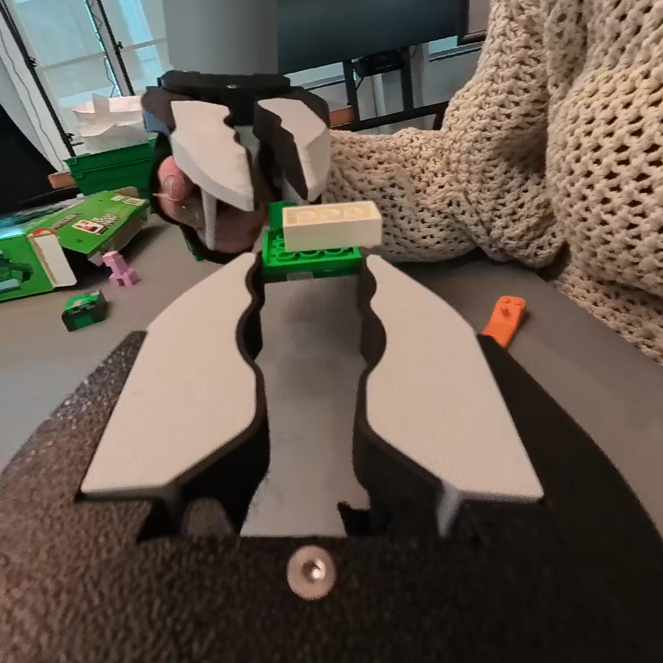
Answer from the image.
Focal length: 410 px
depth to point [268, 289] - 38.0 centimetres
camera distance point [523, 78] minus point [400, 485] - 17.0 centimetres
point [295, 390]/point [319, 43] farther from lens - point [319, 43]
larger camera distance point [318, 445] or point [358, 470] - point [318, 445]
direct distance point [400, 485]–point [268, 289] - 32.2 centimetres
